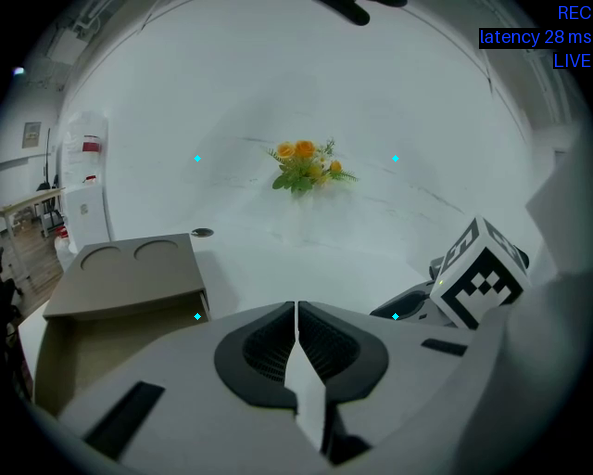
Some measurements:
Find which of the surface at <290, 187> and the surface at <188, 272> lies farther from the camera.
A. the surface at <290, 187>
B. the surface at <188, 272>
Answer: A. the surface at <290, 187>
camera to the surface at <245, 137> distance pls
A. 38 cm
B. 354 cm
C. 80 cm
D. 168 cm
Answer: A. 38 cm
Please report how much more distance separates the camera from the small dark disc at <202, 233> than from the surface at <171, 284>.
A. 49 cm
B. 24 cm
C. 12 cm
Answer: B. 24 cm
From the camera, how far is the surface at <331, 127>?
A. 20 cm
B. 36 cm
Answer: B. 36 cm
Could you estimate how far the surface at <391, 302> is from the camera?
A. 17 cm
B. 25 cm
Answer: A. 17 cm
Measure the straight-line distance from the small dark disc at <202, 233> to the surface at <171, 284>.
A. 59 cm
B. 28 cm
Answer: B. 28 cm
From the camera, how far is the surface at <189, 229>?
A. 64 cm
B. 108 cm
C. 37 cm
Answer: C. 37 cm
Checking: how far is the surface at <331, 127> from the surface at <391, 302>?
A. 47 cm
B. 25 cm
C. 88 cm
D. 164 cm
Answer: A. 47 cm
